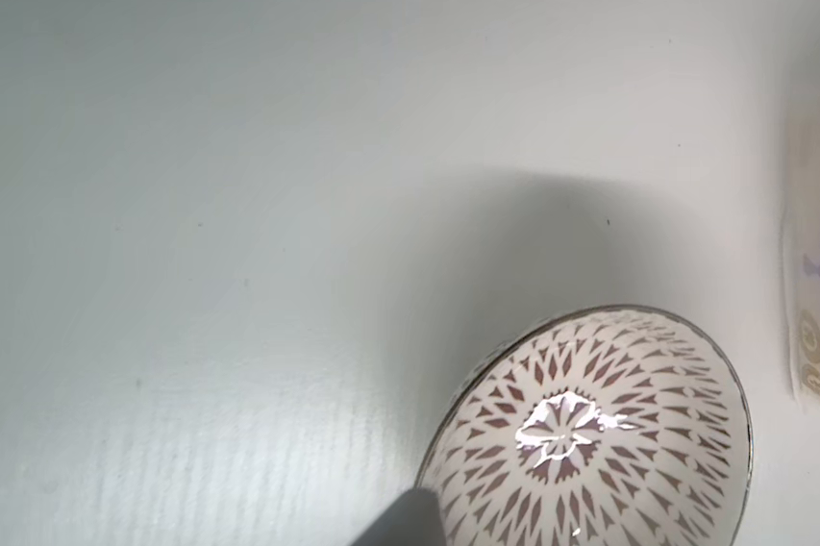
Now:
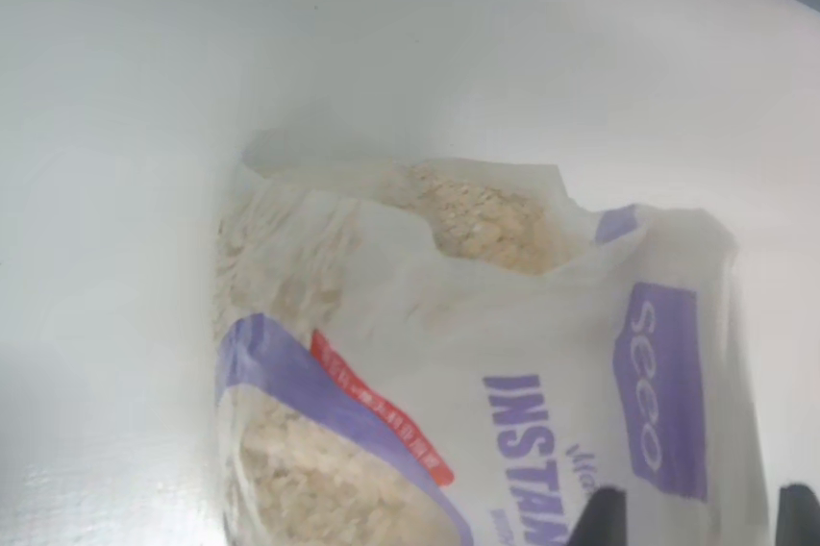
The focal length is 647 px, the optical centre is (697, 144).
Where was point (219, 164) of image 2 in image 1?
[776, 83]
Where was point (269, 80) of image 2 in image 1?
[801, 21]
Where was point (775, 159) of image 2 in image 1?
out of view
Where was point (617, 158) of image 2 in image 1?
out of view
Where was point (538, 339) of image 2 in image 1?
out of view
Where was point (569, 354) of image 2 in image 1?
out of view
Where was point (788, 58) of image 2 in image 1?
out of view
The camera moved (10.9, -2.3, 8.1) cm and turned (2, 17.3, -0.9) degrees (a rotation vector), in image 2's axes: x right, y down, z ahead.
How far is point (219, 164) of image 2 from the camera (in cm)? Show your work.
In image 1: (776, 83)
Lens distortion: small
Corrected for the turn = (776, 83) rotated by (-2, -17.3, 0.9) degrees = (580, 105)
Disparity in x = 580 - 219 = 361 px
Pixels from centre = 580 - 697 = -117 px
Depth = (focal length * move right - pixels from centre * move ahead) / disparity = (647 * 10.9 - (-117) * 8.1) / 361 = (7052.3 - (-947.7)) / 361 = 8000 / 361 = 22.2 cm
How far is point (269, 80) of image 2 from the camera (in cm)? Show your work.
In image 1: (801, 21)
Lens distortion: small
Corrected for the turn = (801, 21) rotated by (-2, -17.3, 0.9) degrees = (606, 45)
Disparity in x = 606 - 269 = 337 px
Pixels from centre = 606 - 697 = -91 px
Depth = (focal length * move right - pixels from centre * move ahead) / disparity = (647 * 10.9 - (-91) * 8.1) / 337 = (7052.3 - (-737.1)) / 337 = 7789.4 / 337 = 23.1 cm
